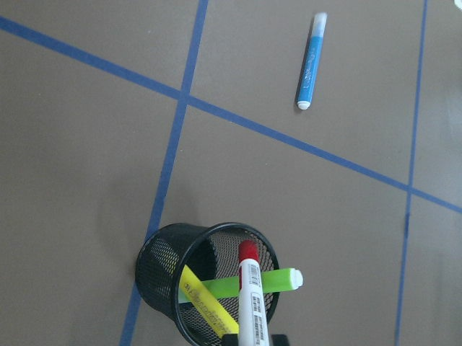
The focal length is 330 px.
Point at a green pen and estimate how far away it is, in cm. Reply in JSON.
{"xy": [279, 280], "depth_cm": 23.0}
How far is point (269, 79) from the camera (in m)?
0.396
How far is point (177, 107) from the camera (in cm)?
33.2
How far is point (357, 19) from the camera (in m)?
0.491
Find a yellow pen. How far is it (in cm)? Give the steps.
Pixel: (219, 318)
Opposite edges: (198, 310), (214, 297)
Size in pixels = √((214 - 198)² + (310 - 297)²) = 21 px
Physical size ≈ 1.4 cm
Distance = focal length × physical size / size in pixels = 330 × 1.4 / 21 = 22.0 cm
